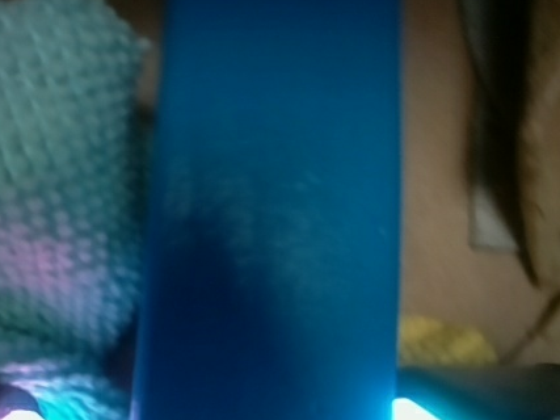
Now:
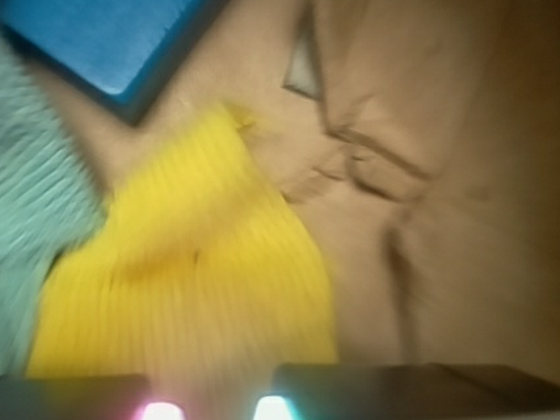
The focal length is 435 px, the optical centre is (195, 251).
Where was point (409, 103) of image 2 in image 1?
out of view
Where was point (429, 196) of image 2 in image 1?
out of view
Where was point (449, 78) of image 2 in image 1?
out of view
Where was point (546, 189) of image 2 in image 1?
out of view
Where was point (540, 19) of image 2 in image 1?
out of view
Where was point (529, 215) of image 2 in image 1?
out of view
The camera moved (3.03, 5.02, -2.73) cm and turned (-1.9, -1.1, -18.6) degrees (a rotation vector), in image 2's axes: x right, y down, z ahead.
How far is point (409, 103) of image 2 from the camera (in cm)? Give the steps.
Same point in image 1: out of view, so can't triangulate
Depth by eye ≈ 9.0 cm
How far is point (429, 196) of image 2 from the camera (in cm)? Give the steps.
Same point in image 1: out of view, so can't triangulate
Depth by eye ≈ 9.2 cm
